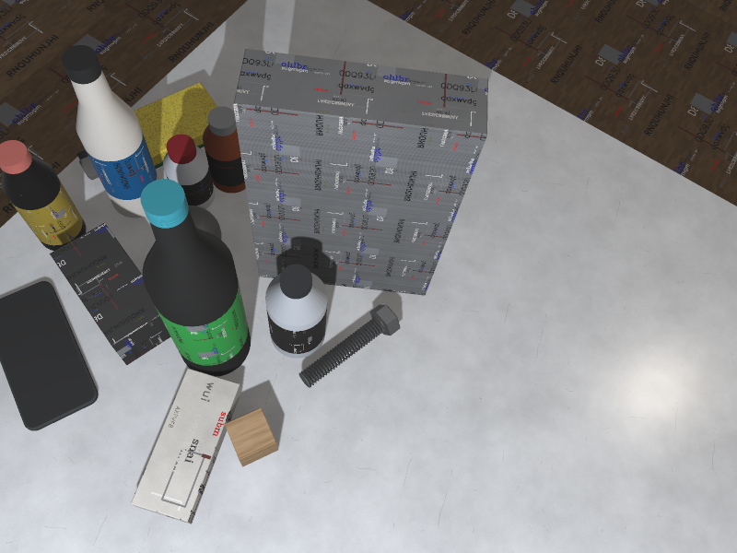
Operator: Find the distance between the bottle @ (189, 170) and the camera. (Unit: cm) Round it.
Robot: 74 centimeters
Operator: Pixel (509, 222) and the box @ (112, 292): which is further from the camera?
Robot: pixel (509, 222)
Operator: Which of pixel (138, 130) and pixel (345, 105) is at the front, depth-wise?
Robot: pixel (345, 105)
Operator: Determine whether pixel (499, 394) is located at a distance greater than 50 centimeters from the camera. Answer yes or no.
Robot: yes
